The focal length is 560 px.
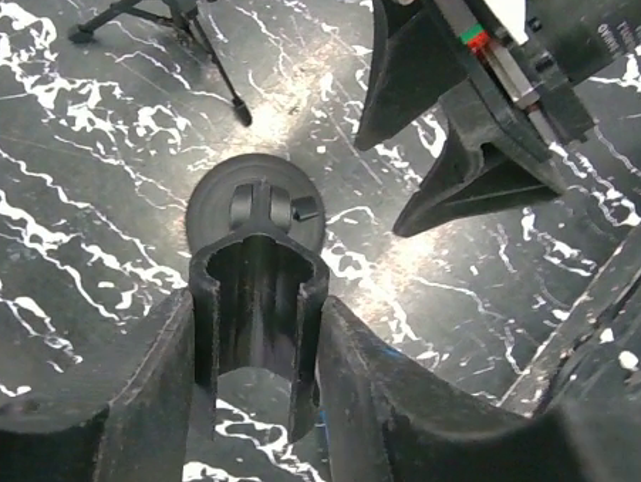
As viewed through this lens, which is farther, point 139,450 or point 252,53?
point 252,53

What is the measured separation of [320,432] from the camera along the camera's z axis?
18.53 inches

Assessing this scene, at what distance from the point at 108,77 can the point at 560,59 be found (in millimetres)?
360

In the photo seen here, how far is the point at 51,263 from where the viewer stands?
0.44 m

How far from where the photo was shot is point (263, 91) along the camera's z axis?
0.46 metres

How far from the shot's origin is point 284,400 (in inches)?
18.40

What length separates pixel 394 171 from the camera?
481 millimetres

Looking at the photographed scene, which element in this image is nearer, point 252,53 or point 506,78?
point 506,78

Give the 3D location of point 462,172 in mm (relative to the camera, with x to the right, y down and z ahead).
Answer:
(55, -27, 223)

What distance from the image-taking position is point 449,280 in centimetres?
48.8

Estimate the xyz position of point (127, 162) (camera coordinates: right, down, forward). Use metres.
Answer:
(-0.160, -0.065, 0.446)

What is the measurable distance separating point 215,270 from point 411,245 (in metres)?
0.35

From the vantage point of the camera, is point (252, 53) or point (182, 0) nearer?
point (182, 0)

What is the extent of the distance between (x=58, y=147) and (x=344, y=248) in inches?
9.89

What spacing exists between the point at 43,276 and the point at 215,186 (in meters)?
0.16

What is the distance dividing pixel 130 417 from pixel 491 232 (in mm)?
457

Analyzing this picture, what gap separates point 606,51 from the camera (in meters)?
0.20

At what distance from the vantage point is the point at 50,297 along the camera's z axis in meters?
0.44

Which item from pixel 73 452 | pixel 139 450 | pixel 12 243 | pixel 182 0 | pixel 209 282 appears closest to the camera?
pixel 73 452

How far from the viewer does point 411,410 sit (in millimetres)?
74

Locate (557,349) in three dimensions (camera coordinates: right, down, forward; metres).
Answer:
(0.205, 0.094, 0.506)

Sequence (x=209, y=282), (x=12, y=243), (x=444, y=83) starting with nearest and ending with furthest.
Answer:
(x=209, y=282)
(x=444, y=83)
(x=12, y=243)

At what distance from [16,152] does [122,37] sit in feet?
0.42
